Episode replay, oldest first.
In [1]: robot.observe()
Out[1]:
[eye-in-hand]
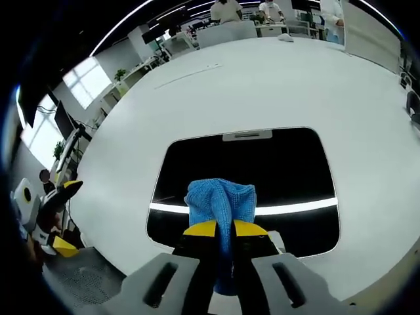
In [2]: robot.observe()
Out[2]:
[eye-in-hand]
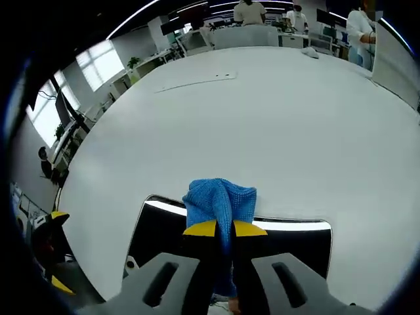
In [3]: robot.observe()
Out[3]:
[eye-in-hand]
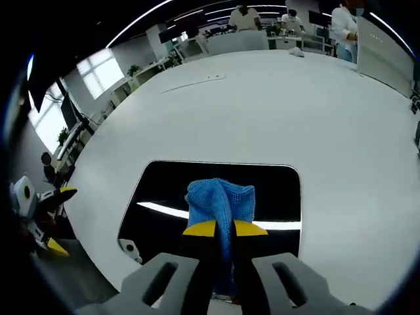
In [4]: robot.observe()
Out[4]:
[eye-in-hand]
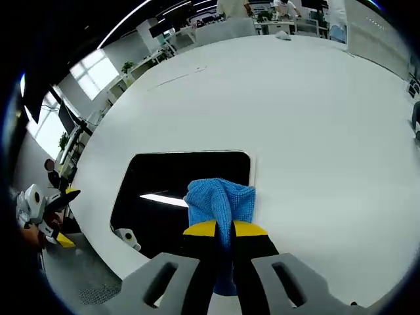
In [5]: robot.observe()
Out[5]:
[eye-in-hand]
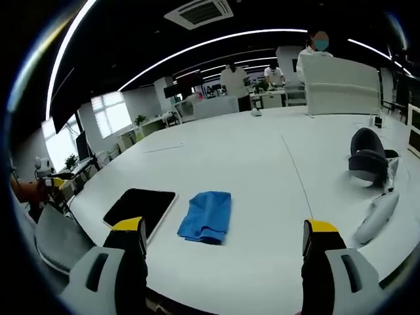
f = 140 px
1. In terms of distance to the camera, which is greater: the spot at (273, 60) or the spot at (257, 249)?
the spot at (273, 60)
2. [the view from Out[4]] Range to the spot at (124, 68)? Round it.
287 centimetres
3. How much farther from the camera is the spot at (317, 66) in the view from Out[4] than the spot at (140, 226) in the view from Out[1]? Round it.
8 centimetres
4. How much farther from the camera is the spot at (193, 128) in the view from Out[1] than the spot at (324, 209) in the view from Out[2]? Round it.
12 centimetres
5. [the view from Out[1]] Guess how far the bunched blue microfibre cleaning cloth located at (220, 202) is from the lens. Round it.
11 centimetres
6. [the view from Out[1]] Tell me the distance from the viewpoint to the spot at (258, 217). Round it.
13 centimetres
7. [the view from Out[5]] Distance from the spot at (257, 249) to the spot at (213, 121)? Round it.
93 centimetres
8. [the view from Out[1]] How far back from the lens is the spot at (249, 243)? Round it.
7 centimetres
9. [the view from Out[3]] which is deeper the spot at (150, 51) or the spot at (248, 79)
the spot at (150, 51)
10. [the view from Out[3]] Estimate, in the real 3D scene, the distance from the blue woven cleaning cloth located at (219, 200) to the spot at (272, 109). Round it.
21 centimetres
